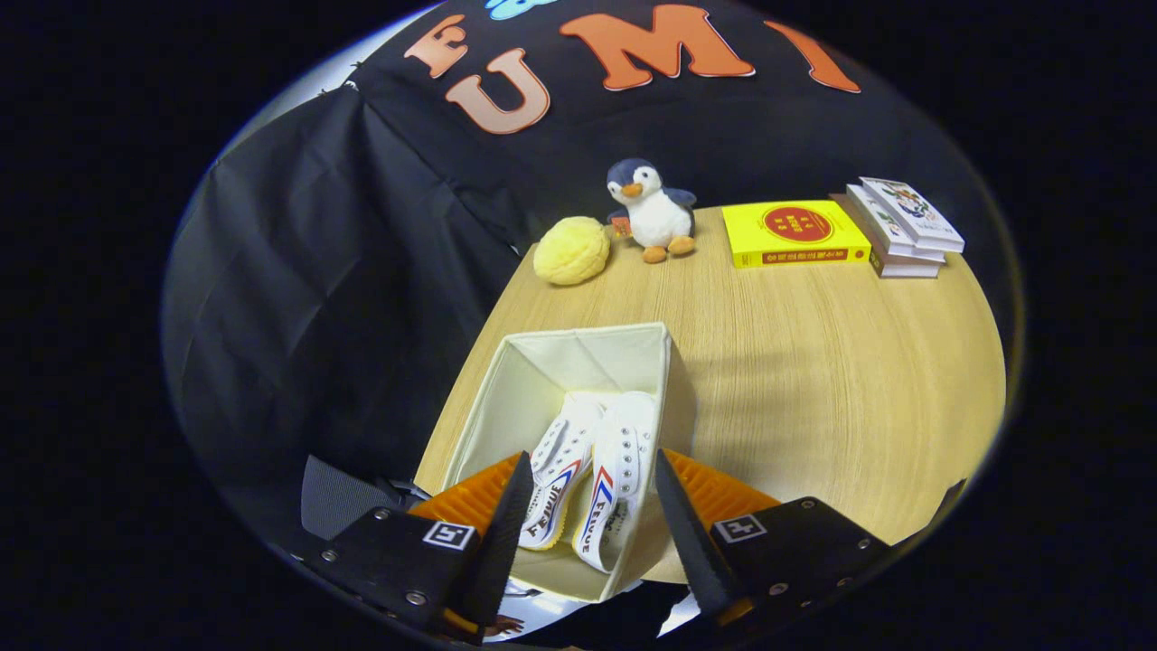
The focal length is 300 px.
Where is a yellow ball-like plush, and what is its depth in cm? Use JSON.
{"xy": [571, 250], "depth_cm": 54.9}
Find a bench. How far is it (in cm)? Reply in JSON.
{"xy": [813, 389], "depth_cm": 28.2}
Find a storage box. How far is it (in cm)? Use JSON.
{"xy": [506, 398], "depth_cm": 32.0}
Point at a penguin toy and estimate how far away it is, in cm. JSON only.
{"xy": [652, 212], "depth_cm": 49.8}
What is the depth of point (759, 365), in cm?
34.0
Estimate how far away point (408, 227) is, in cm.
80.8
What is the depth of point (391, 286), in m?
0.808
